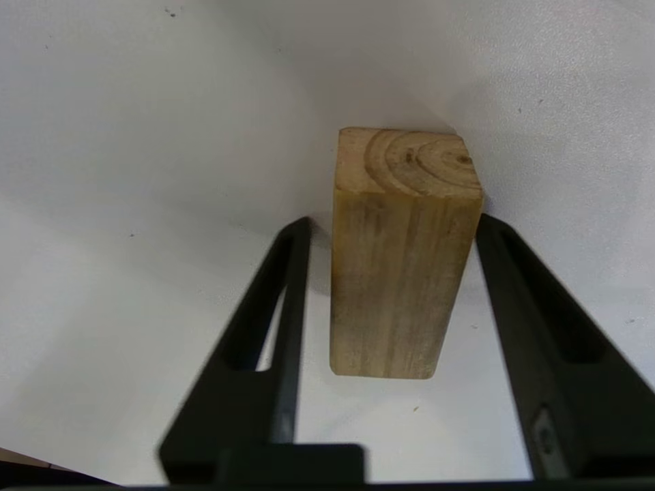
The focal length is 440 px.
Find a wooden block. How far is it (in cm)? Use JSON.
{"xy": [409, 193], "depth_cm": 9.1}
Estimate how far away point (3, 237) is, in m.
0.12
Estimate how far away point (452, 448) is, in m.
0.21
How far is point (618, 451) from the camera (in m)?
0.07
